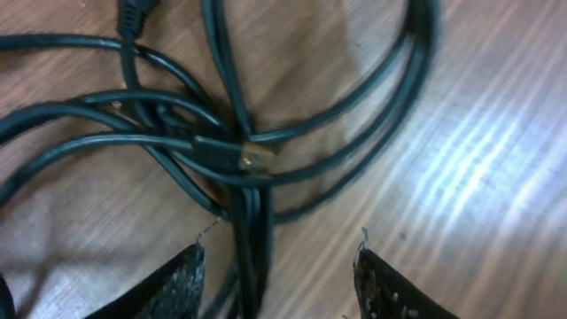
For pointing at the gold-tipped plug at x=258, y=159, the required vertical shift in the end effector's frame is up.
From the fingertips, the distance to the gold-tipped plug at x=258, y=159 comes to 40 millimeters.
